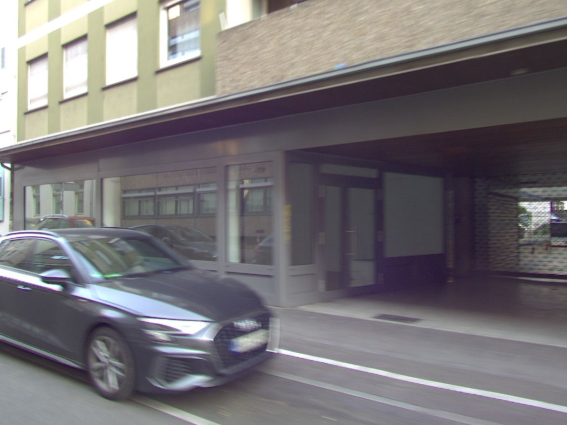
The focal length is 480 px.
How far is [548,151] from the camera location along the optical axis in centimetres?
893

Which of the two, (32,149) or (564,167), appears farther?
(564,167)

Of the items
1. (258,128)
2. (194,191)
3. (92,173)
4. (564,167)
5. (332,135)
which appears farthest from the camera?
(194,191)

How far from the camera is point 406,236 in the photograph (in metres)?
11.9

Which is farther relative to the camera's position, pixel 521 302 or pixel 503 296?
pixel 503 296

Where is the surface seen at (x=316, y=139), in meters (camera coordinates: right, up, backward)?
(0.48, 1.08, -7.32)

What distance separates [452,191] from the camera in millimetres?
11686

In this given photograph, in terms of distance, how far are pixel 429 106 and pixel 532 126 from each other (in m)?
1.34

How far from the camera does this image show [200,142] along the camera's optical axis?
8.70m

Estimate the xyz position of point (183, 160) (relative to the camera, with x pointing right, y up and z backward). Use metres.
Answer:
(-1.91, 0.97, -8.91)

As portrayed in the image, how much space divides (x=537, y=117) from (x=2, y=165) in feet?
42.4

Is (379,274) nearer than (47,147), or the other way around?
(379,274)

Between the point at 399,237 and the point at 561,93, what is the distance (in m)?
6.54

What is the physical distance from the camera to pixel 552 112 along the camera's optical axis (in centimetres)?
568

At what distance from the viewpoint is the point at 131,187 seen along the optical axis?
16277 mm

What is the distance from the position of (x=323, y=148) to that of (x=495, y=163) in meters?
4.47

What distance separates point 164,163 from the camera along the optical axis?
363 inches

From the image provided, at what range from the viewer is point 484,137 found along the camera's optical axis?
7.21 metres

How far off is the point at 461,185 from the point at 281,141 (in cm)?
698

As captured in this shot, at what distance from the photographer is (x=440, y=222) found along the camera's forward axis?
453 inches

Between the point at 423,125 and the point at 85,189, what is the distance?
1157cm

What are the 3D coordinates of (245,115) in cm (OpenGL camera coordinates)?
(-63, 154, -772)

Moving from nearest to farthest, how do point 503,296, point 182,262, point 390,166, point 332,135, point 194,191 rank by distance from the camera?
1. point 182,262
2. point 332,135
3. point 503,296
4. point 390,166
5. point 194,191
